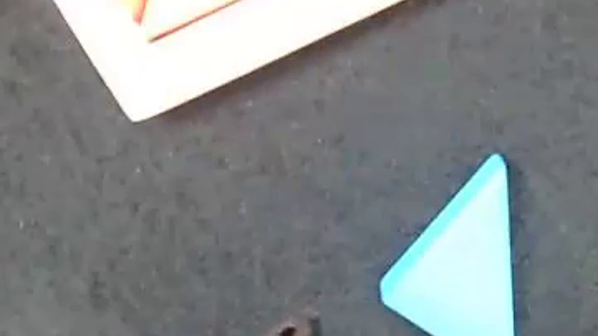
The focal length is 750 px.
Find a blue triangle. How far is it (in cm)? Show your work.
Position in the image: (460, 277)
Edges: (386, 274), (513, 269)
Size in pixels = √((513 - 386)² + (274 - 269)²) = 127 px
Real size ≈ 2.5 cm
Distance = focal length × real size / size in pixels = 750 × 2.5 / 127 = 14.8 cm
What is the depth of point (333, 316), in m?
0.157
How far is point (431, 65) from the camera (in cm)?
13.3
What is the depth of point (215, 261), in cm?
15.1
